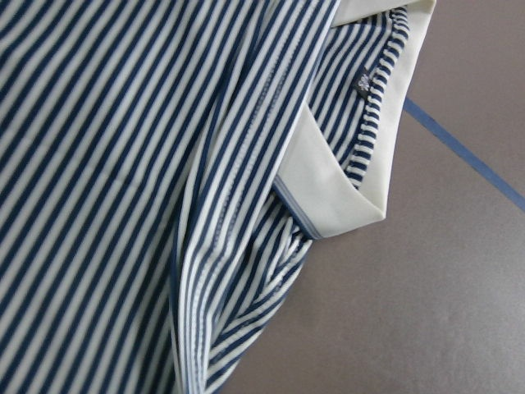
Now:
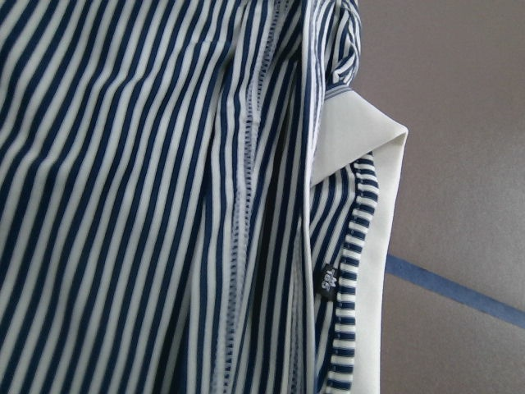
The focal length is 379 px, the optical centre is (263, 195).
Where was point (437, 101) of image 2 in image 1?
out of view
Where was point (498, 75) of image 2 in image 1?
out of view
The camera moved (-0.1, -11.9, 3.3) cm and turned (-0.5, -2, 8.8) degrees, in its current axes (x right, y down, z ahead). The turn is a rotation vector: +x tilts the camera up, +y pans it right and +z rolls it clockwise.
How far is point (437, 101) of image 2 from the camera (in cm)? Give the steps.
Match in image 1: out of view, so can't triangulate
Estimated depth ≈ 24.0 cm
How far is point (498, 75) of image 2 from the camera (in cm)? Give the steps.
Match in image 1: out of view, so can't triangulate
Estimated depth ≈ 27.2 cm
